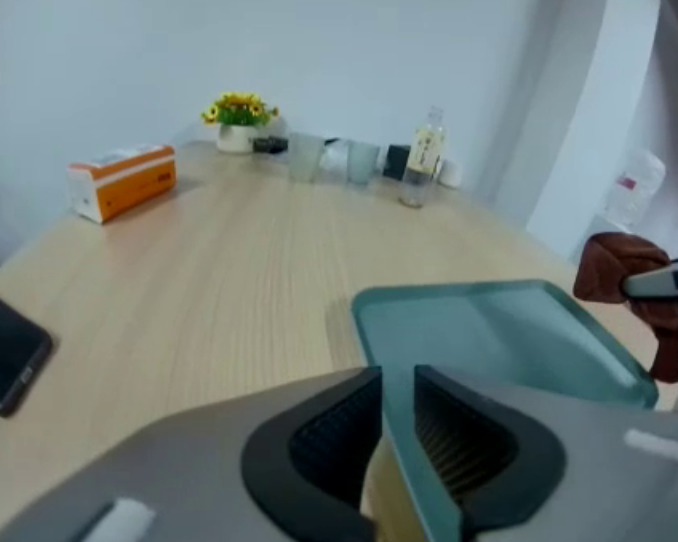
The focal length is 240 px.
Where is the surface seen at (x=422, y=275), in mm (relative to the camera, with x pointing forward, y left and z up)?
(294, -106, -7)

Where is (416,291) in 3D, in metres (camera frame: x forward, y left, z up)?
(0.248, -0.082, -0.023)

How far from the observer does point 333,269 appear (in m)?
0.281

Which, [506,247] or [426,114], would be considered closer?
[506,247]

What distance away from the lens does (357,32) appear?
1.904ft

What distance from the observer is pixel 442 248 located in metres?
0.365

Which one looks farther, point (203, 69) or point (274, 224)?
point (203, 69)

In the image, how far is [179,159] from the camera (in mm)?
539

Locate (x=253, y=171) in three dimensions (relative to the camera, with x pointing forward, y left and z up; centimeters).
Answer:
(53.0, 20.1, 22.1)

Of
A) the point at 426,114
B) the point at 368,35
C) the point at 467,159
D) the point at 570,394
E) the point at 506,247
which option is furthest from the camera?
the point at 467,159

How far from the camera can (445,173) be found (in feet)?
2.488

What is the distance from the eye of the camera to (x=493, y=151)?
2.845 feet

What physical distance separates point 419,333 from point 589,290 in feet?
0.694

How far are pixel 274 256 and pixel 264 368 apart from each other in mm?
143

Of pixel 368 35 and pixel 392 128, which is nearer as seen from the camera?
pixel 368 35

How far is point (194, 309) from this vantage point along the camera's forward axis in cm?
20.4

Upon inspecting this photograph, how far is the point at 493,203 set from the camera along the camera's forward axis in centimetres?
102.6

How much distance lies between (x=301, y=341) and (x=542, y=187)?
1099mm

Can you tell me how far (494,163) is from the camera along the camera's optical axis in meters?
0.908

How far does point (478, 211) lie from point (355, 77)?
60.7 centimetres

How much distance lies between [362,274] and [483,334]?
151mm

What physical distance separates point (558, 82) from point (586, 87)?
133 millimetres

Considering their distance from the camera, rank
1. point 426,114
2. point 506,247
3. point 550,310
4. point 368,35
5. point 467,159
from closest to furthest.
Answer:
point 550,310 → point 506,247 → point 368,35 → point 426,114 → point 467,159
